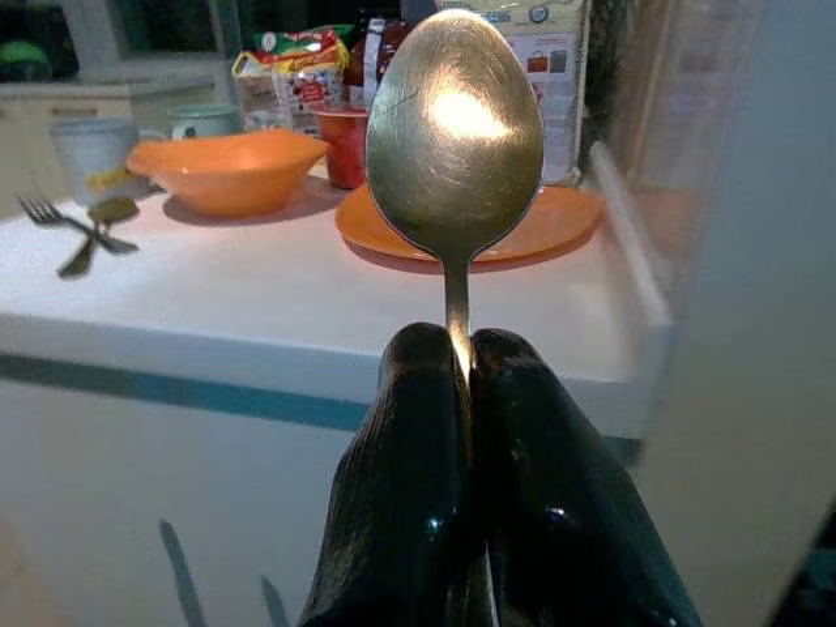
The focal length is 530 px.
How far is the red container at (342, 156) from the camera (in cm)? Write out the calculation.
True size ≈ 7.8 cm
Edge pixels: (342, 110), (342, 187)
Apparent size = 187 - 110 = 77 px
Depth = focal length × true size / apparent size = 530 × 7.8 / 77 = 53.7 cm
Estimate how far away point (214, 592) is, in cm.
45.9
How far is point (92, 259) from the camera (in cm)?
41.5
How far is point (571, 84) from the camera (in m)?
0.491
